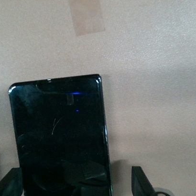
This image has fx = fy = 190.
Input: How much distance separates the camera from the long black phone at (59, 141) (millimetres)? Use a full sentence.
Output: The long black phone at (59, 141) lies at roughly 139 millimetres from the camera.
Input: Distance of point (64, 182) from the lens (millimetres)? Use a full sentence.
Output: As far as I can tell, point (64, 182) is 142 millimetres from the camera.
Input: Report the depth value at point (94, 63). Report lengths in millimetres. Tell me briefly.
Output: Point (94, 63) appears at a camera distance of 148 millimetres.
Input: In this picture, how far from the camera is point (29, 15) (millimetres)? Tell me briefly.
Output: Point (29, 15) sits 139 millimetres from the camera.
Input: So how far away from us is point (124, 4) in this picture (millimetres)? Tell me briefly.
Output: Point (124, 4) appears at a camera distance of 145 millimetres.
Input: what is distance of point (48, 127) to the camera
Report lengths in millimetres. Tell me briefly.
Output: From the lens, point (48, 127) is about 137 millimetres away.
